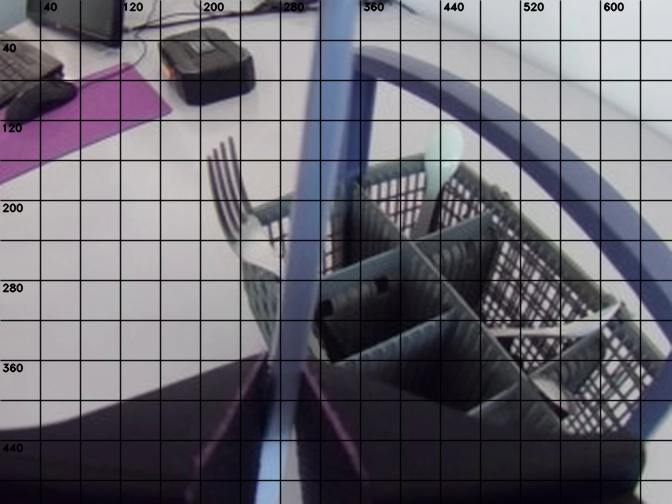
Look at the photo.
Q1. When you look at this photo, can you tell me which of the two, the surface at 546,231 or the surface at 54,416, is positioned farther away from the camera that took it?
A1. the surface at 546,231

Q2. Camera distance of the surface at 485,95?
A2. 17.5 centimeters

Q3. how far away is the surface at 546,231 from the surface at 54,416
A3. 45.1 centimeters

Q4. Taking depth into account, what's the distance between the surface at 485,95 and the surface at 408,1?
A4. 86.0 centimeters

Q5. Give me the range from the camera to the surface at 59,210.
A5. 47.0 centimeters

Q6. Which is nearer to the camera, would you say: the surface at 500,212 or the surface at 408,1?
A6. the surface at 500,212

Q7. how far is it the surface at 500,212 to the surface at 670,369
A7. 18.0 centimeters

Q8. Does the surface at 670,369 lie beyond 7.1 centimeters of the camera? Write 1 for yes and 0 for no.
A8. 1

